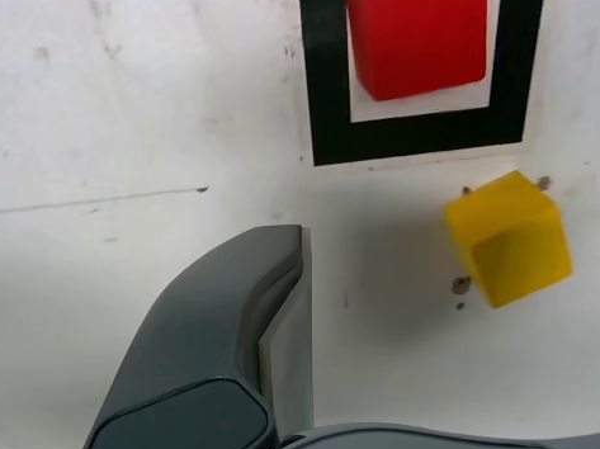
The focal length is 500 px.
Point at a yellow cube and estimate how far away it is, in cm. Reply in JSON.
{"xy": [506, 226], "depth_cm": 20.1}
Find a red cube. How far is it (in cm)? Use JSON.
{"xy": [419, 38], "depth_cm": 16.3}
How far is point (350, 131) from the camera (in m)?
0.219
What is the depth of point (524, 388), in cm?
31.8
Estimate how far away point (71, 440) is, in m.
0.320
